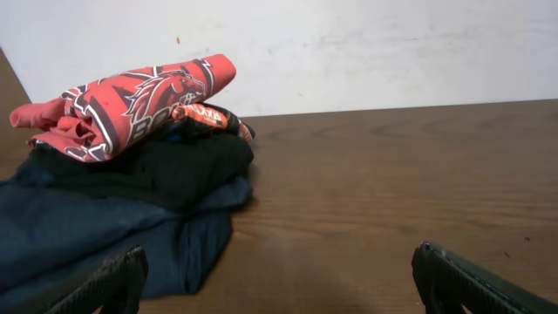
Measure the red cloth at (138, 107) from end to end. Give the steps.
Physical span ≈ 23.5 cm
Endpoints: (39, 140), (233, 76)
Span in the image = √((233 − 39)² + (140 − 76)²) = 204 px
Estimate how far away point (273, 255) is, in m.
0.30
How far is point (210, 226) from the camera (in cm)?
29.6
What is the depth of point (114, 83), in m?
0.26
